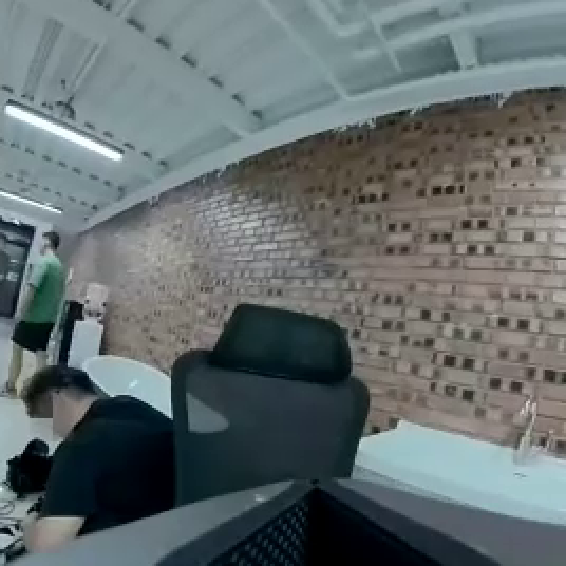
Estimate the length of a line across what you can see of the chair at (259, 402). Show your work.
Real span ~ 49.8 cm
Edges: (171, 406), (368, 398)
Span in pixels = sqrt((368 - 171)**2 + (406 - 398)**2) = 197 px
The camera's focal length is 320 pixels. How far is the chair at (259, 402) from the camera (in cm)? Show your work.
Depth = focal length * real span / span in pixels = 320 * 49.8 / 197 = 80.9 cm
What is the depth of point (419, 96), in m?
1.431
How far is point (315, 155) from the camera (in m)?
1.882
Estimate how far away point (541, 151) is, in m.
1.085
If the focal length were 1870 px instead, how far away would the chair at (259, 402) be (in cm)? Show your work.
Depth = focal length * real span / span in pixels = 1870 * 49.8 / 197 = 472.7 cm
